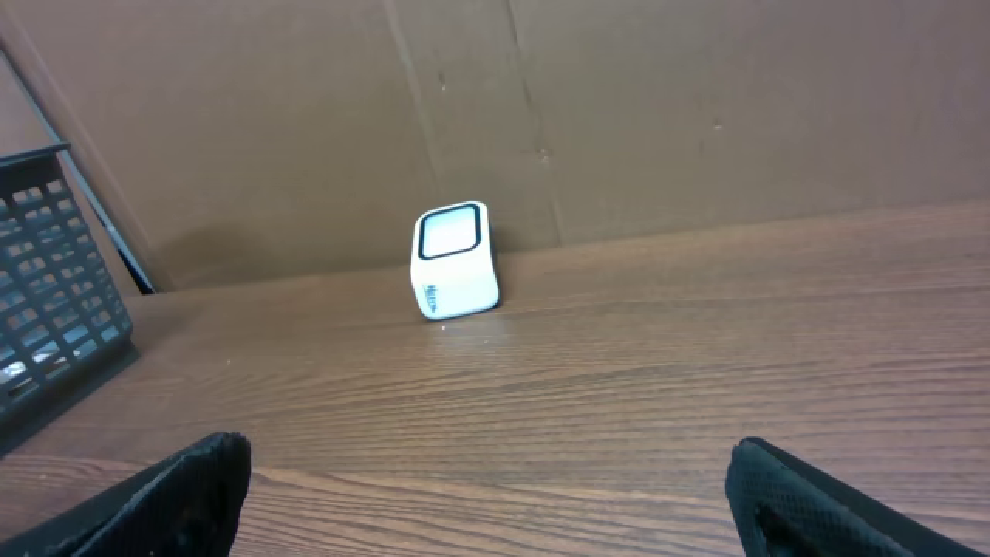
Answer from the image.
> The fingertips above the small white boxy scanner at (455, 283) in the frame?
No.
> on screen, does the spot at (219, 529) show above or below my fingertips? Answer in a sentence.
The spot at (219, 529) appears below the fingertips in the frame.
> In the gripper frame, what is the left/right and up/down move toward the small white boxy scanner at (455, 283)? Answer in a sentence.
In the gripper's frame, pointing the fingers straight at the small white boxy scanner at (455, 283) calls for a shift of 4.0 centimetres to the left and 15.7 centimetres down.
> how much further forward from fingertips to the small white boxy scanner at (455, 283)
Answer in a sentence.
Along the gripper's pointing direction, the small white boxy scanner at (455, 283) lies ahead of the fingertips by 41.0 centimetres.
